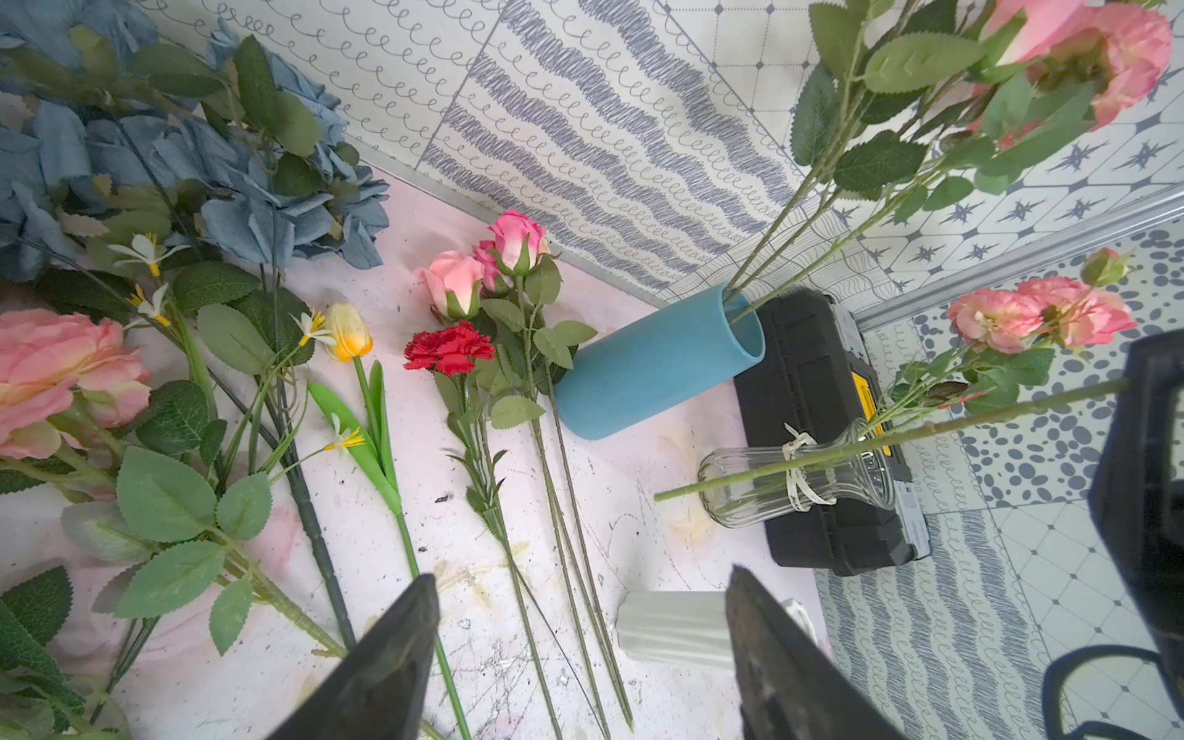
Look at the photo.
If a robot asked for the item further right, in the camera's view, chose wrongly, which did it take, the matte blue cylindrical vase at (676, 353) or the red carnation? Answer: the red carnation
If the robot finishes with the matte blue cylindrical vase at (676, 353) and moves on to the red carnation, is its sideways motion in the image to the left or right? Answer: left
Splitting the picture with one vertical line so the white vase at (672, 625) and the pink flower at (996, 317) land on different sides, which side gets the pink flower at (996, 317): right or left? Answer: right
